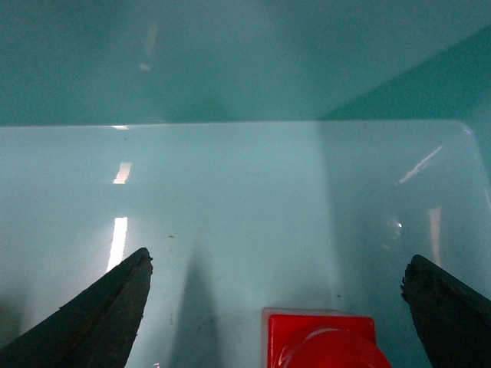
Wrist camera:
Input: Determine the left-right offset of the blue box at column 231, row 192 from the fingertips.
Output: 0.7 in to the left.
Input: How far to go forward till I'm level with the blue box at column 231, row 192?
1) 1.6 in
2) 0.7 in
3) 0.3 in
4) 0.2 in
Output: 1
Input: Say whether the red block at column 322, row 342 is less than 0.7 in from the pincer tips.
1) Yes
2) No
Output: 2
